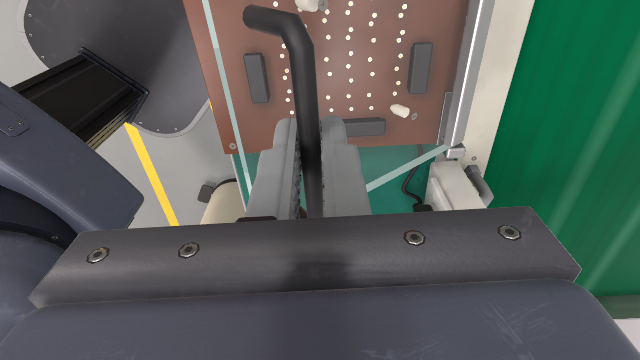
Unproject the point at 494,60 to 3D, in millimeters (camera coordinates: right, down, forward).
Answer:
(196, -134, 365)

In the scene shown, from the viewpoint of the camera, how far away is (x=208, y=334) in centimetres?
5.6

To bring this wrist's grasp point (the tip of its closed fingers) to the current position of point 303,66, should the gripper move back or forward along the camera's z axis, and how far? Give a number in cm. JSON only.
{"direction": "back", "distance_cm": 4.3}

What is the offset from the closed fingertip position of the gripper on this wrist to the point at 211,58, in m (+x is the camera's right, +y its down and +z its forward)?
(-0.090, -0.083, 0.120)

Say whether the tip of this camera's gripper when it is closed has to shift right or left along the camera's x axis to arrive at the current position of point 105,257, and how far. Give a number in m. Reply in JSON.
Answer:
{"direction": "left", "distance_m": 0.044}

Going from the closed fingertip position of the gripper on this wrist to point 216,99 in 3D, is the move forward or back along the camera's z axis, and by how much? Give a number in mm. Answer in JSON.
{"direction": "forward", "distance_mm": 142}

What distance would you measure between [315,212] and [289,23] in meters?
0.09

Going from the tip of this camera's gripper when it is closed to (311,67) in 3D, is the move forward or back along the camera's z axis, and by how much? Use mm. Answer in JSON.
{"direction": "back", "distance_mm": 41}

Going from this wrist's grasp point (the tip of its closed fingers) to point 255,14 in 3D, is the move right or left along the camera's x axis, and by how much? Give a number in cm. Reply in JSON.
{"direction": "left", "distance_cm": 2.2}

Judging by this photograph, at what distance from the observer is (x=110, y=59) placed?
0.85 metres

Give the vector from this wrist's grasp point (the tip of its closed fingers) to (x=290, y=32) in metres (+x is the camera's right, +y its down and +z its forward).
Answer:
(-0.006, -0.030, -0.046)

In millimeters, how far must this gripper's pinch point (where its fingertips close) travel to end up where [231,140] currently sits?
190

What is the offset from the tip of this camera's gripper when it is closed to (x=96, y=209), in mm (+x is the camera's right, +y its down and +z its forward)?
(-226, 53, 172)

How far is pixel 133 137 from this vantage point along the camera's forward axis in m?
1.27

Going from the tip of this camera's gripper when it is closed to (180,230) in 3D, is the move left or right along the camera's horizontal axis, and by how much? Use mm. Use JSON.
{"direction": "left", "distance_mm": 29}

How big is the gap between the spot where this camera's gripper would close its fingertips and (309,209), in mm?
37

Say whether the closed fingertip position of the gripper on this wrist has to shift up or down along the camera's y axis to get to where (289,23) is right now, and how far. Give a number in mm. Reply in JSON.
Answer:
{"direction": "up", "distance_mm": 33}

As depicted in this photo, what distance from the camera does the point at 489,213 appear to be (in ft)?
0.25
